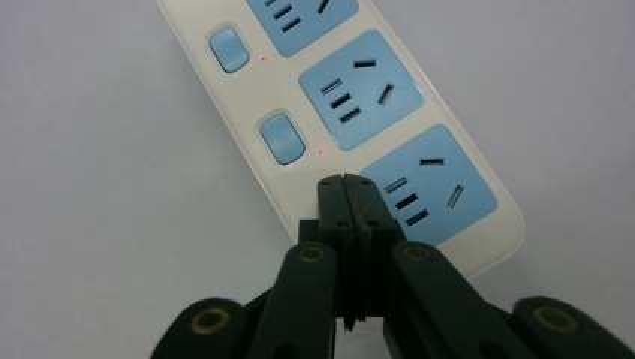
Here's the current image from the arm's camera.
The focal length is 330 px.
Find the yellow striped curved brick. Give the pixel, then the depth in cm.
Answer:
no yellow striped curved brick visible
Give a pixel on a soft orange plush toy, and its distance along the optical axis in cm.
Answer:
not in this picture
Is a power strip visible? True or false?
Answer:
true
